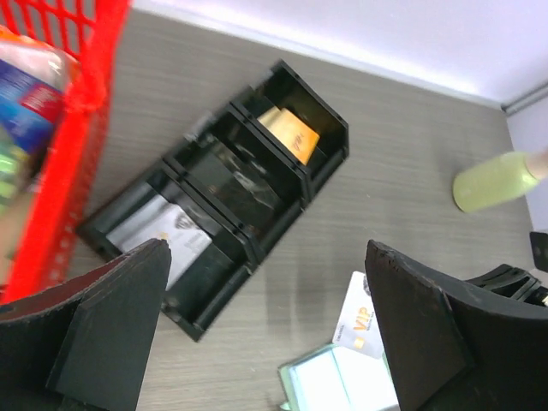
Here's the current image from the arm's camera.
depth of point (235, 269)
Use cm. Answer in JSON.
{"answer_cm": 42.9}
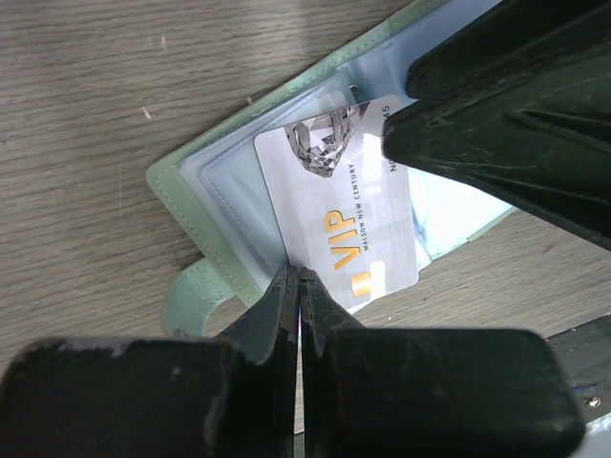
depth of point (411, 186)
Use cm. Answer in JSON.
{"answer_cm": 15.5}
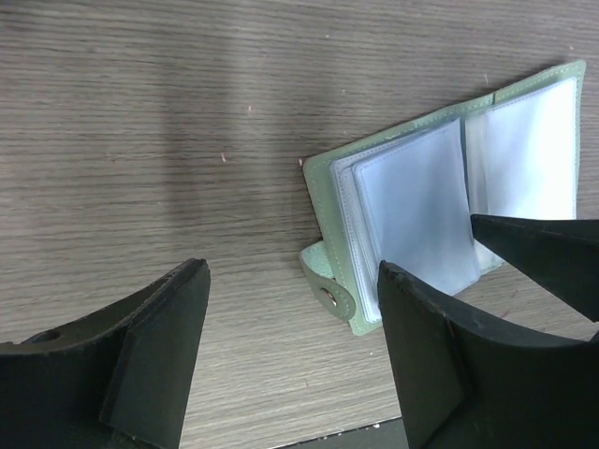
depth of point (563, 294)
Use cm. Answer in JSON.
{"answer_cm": 17.8}
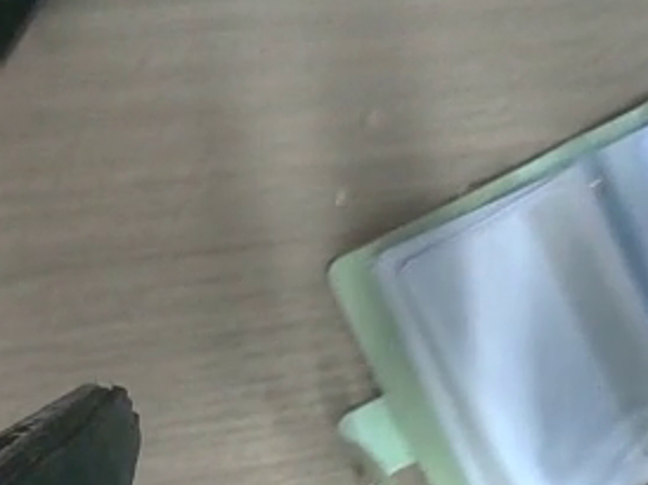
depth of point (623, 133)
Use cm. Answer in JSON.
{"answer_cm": 26.0}
